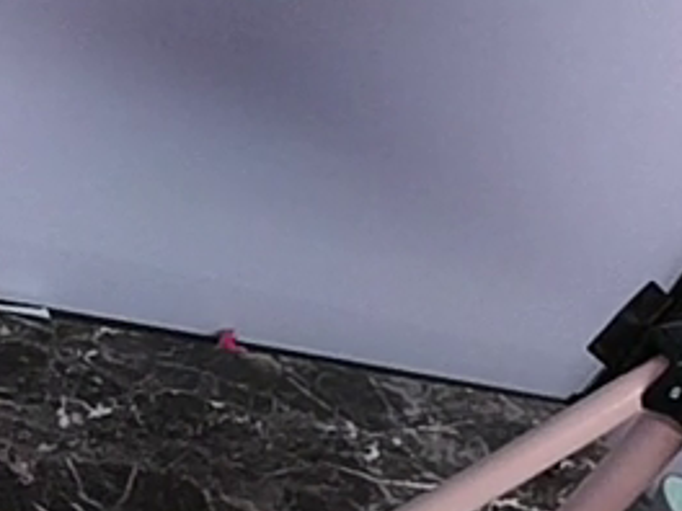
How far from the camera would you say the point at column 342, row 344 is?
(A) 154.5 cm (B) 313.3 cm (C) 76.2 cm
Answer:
C
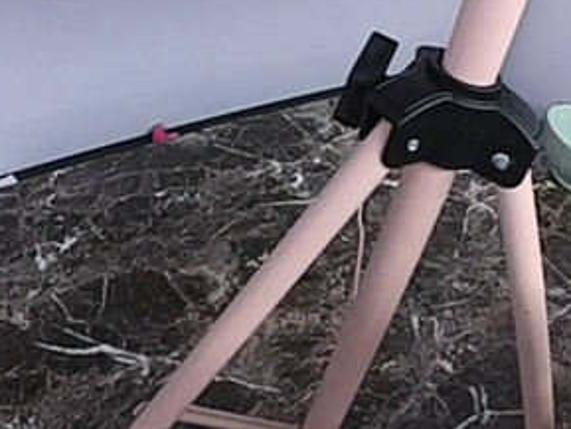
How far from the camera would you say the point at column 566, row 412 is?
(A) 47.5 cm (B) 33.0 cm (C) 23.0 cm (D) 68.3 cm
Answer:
A
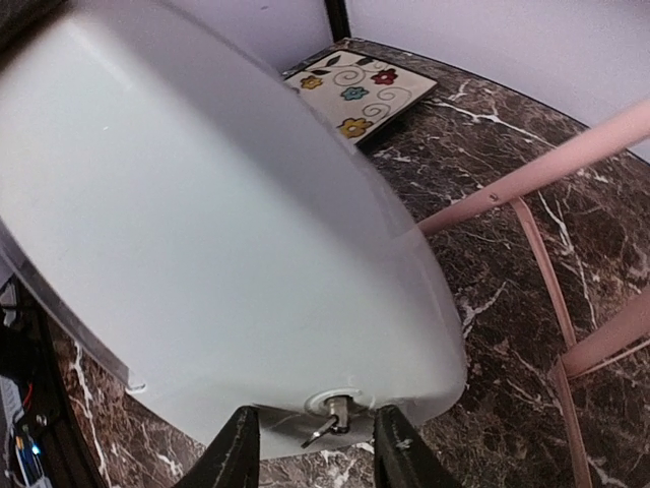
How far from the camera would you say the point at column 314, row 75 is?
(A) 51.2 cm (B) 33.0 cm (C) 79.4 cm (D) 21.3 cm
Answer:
A
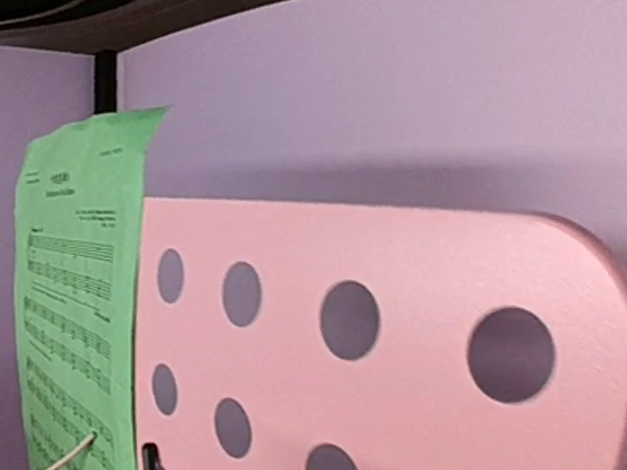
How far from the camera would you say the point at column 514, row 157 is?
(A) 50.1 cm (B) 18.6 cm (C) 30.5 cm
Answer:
A
